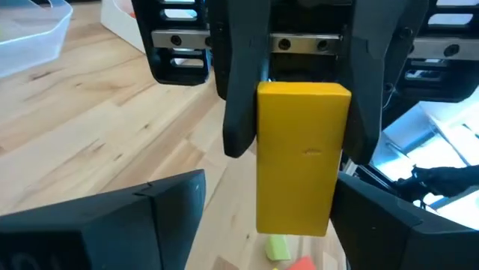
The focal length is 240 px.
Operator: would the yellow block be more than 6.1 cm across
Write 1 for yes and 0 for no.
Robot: 0
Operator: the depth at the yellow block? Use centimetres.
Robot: 8.6
